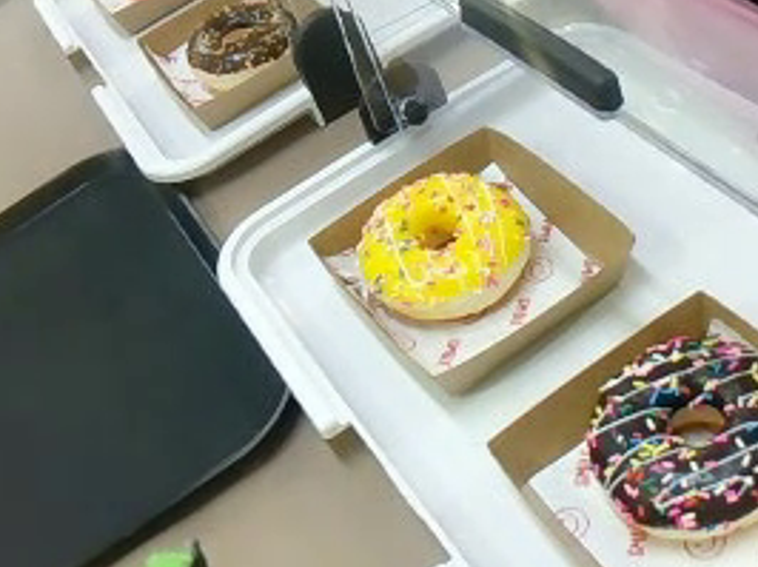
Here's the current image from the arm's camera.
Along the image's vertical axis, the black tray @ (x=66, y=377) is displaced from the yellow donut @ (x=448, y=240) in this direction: down.
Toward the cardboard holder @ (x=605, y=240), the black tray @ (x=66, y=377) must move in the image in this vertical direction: up.
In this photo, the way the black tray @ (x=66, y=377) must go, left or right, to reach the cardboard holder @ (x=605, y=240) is right.
